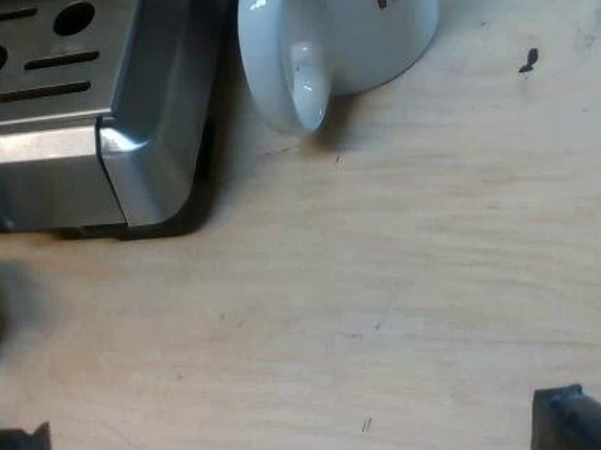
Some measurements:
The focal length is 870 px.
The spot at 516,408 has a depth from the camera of 28 cm.
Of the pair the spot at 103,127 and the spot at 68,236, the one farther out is the spot at 68,236.
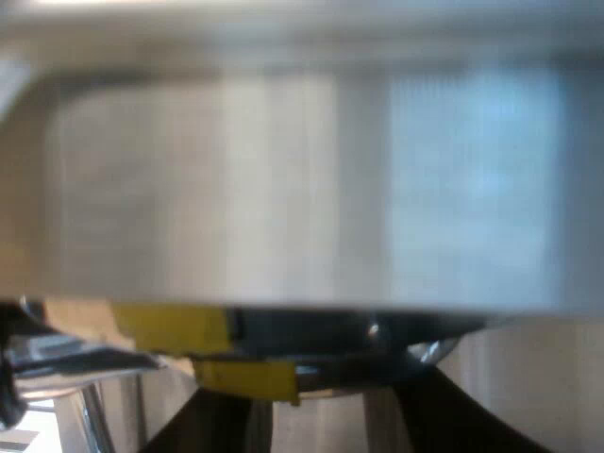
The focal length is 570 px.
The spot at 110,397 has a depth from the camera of 19 cm.
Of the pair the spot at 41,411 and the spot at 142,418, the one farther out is the spot at 41,411.
